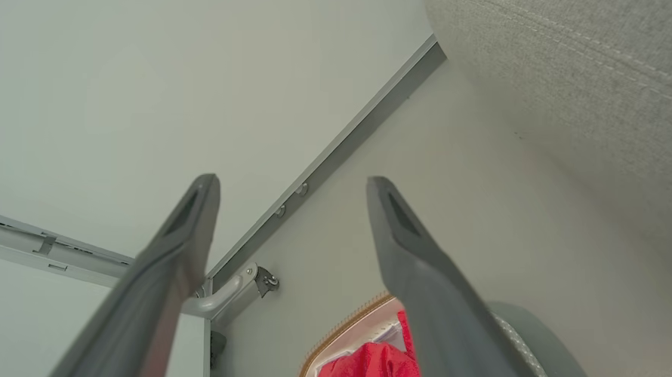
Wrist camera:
> How do the spot at 343,239 and the spot at 191,59 compare, which is closer to the camera?
the spot at 191,59
> distance from camera to the spot at 217,282?
roughly 1068 mm
> what depth is the spot at 94,194 at
roughly 753 mm
> Estimate the camera's range to the spot at 130,18.
roughly 548 mm
> What's the depth to the spot at 22,103?
roughly 580 mm
> What's the distance to the spot at 349,39 from the camera position?
roughly 678 mm
> What distance separates the spot at 217,282 from the spot at 343,239?
roughly 480 mm
> Straight-line distance, the spot at 94,194 to the spot at 349,39?
roughly 634 mm
